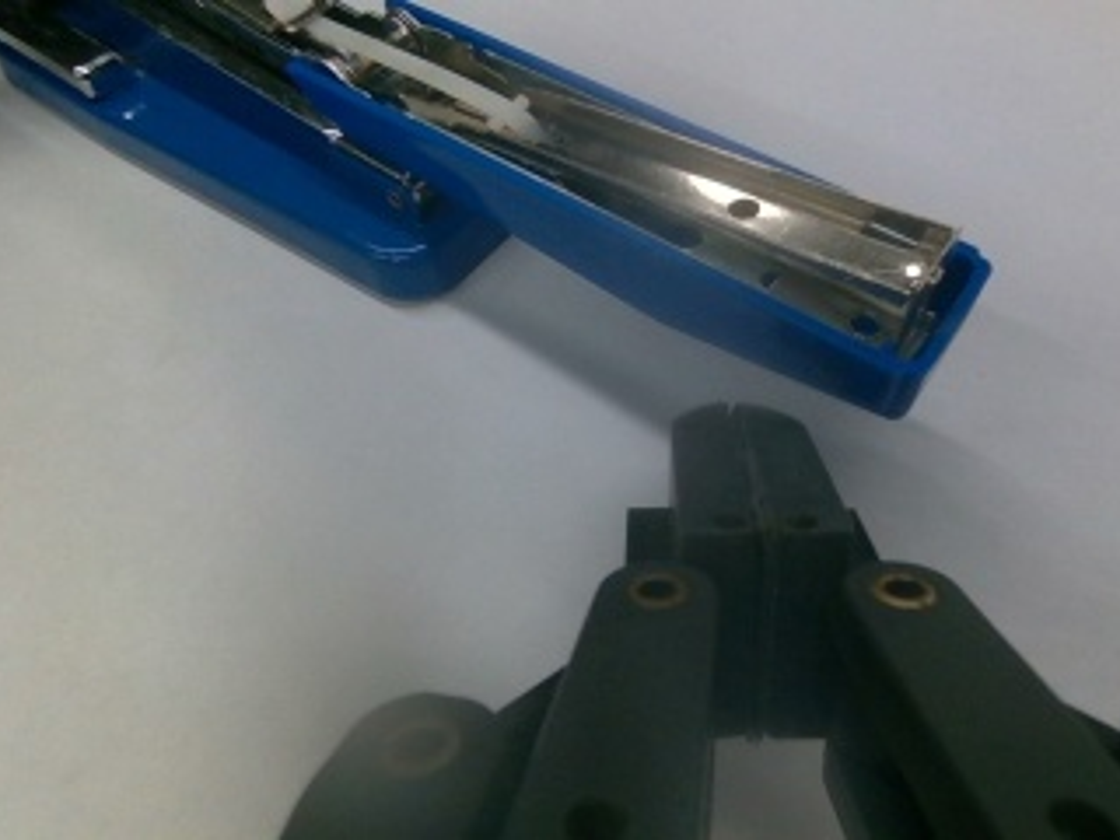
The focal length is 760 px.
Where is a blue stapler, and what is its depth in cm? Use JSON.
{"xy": [393, 141], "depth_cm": 12.4}
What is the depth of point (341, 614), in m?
0.112
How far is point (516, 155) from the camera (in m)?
0.116
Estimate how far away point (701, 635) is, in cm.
6.1
